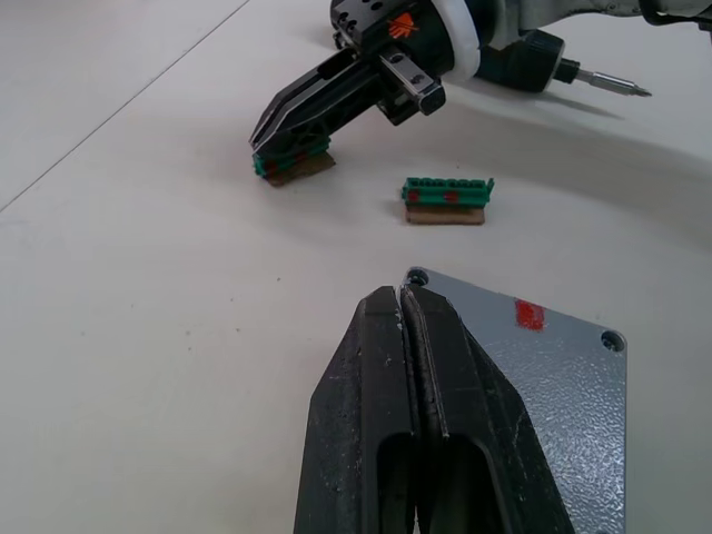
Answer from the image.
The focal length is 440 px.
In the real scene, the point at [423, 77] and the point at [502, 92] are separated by 15.4 cm, point to point.
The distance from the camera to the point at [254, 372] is 18.7 cm.
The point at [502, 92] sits 32.3 cm from the camera.
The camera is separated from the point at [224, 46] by 34.1 cm.
